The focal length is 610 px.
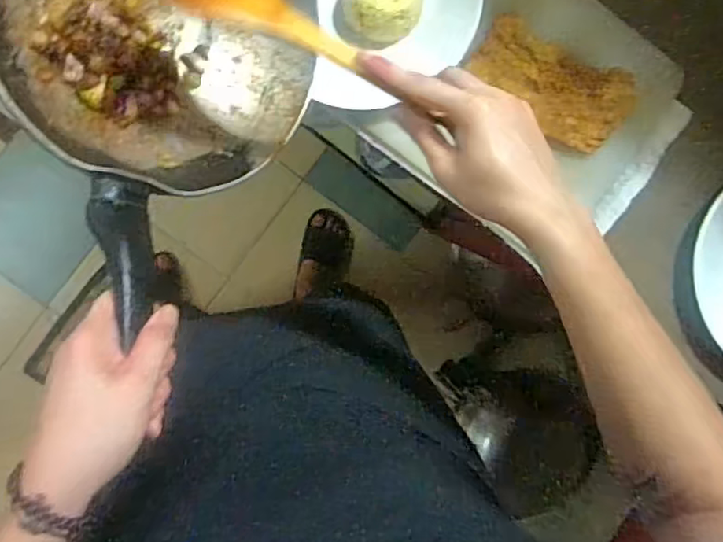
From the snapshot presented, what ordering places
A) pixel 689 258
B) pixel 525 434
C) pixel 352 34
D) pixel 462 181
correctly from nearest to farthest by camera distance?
pixel 462 181, pixel 352 34, pixel 689 258, pixel 525 434

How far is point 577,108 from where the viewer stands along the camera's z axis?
24.63 inches

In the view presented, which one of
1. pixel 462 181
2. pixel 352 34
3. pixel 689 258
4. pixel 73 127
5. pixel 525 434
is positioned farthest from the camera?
pixel 525 434

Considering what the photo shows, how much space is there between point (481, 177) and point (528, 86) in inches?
11.07

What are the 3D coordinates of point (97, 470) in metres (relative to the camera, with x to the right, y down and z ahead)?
(-0.144, 0.104, 0.349)

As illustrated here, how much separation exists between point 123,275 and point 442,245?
110.3 cm

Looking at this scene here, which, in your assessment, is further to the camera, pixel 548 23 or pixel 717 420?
pixel 548 23

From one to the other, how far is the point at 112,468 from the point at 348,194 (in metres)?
1.187

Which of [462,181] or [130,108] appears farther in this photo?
[130,108]

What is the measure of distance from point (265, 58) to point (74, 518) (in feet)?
1.274

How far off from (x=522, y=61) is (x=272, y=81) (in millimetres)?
267

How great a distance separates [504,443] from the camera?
1.379 metres

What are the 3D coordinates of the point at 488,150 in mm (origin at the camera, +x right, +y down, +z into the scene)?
(81, -79, 386)

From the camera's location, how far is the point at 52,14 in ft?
1.418

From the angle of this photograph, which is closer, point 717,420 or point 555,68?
point 717,420

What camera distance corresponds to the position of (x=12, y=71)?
1.302ft

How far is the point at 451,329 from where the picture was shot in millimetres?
1493

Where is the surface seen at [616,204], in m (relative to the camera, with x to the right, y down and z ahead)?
(0.281, -0.077, 0.676)

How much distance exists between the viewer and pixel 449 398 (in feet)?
4.728

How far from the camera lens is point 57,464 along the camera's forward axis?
339 mm

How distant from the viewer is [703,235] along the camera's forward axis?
2.218ft

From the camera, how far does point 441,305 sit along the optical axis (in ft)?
4.946

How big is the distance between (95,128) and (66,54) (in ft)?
0.194
